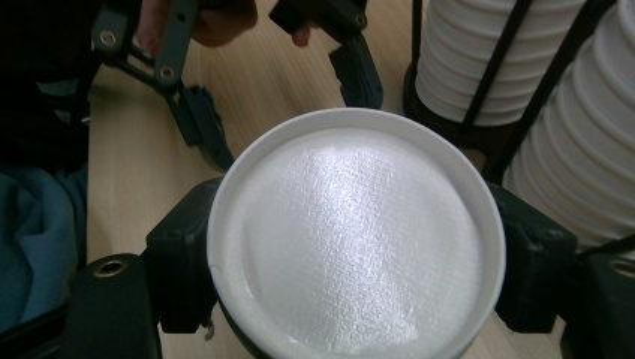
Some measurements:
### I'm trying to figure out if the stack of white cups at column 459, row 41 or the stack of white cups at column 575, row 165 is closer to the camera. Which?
Between the stack of white cups at column 575, row 165 and the stack of white cups at column 459, row 41, the nearer to the camera turns out to be the stack of white cups at column 575, row 165.

